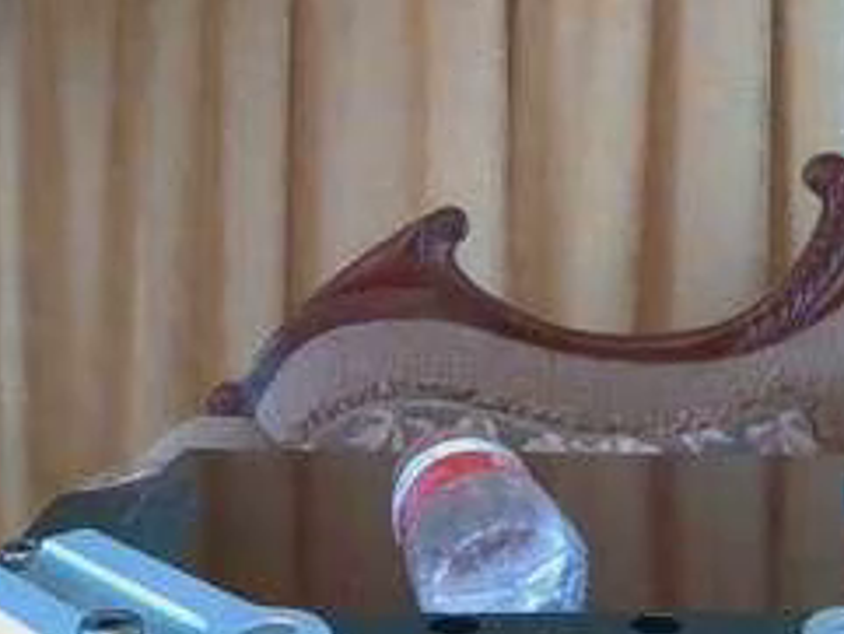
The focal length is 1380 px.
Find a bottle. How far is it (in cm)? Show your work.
Location: (485, 534)
Opposite edges: (393, 523), (569, 523)
Size in pixels = 569 - 393 = 176 px
Real size: about 6.8 cm
Distance = focal length * real size / size in pixels = 1380 * 6.8 / 176 = 53.3 cm
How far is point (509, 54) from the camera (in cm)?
253.3
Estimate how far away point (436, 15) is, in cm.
253.9
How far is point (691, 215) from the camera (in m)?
2.53
